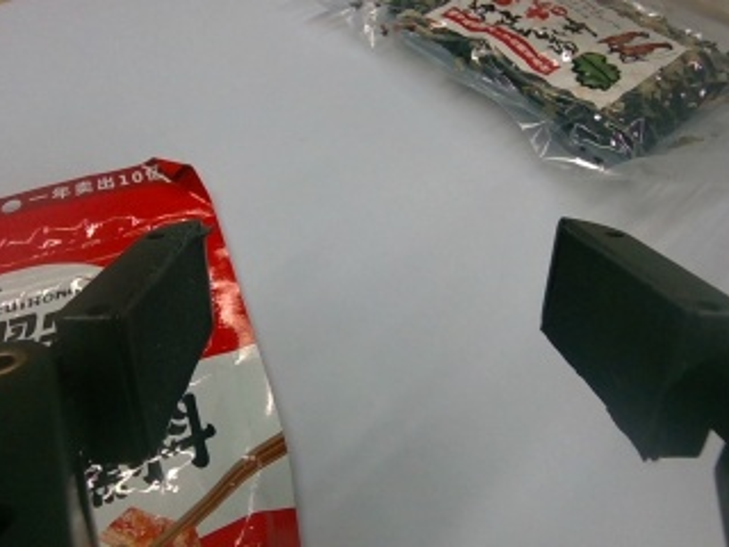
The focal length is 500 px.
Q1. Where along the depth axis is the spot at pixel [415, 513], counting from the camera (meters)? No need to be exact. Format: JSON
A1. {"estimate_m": 0.15}

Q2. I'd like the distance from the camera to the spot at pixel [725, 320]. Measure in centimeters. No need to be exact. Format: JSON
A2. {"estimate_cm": 7}

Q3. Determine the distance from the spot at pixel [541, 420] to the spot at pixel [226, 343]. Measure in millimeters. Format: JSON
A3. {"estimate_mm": 115}

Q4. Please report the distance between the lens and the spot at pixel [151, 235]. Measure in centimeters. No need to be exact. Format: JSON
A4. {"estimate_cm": 10}

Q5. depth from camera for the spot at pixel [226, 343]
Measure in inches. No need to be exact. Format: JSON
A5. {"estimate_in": 7}

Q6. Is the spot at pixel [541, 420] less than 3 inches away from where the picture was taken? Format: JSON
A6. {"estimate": false}

